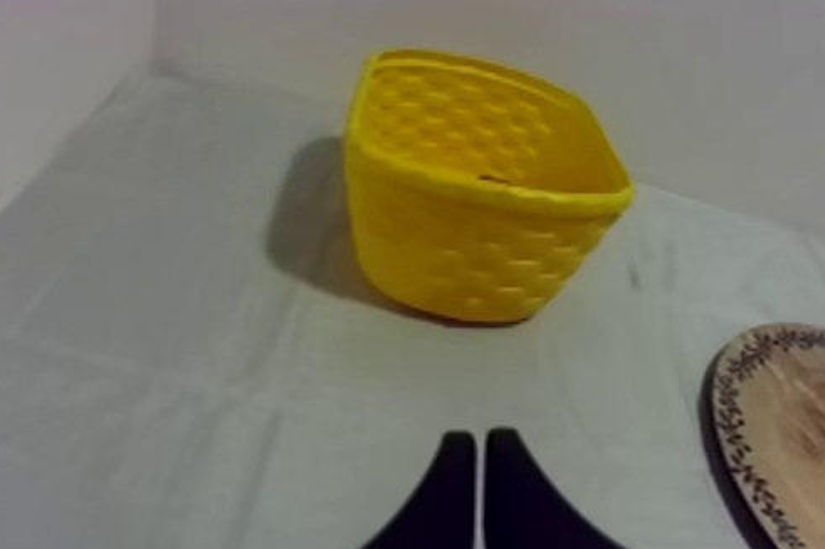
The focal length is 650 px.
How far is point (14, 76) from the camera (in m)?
0.397
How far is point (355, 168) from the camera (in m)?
0.382
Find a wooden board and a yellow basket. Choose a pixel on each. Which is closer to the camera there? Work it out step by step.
Wooden board: pixel (810, 393), depth ≈ 47.9 cm
Yellow basket: pixel (489, 185), depth ≈ 36.0 cm
Depths: 36.0 < 47.9
Closer: yellow basket
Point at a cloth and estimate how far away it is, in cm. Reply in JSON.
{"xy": [178, 403], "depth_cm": 33.3}
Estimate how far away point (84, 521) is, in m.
0.263
